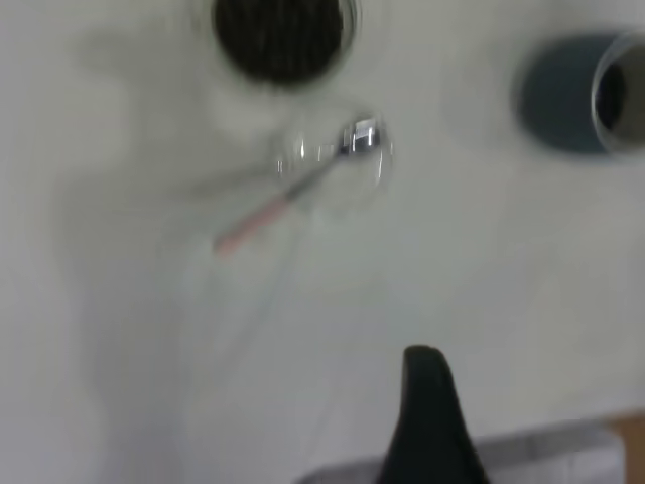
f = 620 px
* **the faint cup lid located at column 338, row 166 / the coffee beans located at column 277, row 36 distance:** 11.5cm
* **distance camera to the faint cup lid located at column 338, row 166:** 45.2cm
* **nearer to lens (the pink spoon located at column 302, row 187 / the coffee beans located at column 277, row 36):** The coffee beans
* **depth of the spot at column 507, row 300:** 50.6cm
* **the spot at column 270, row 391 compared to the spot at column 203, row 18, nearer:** The spot at column 203, row 18
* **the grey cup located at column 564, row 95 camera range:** 42.5cm
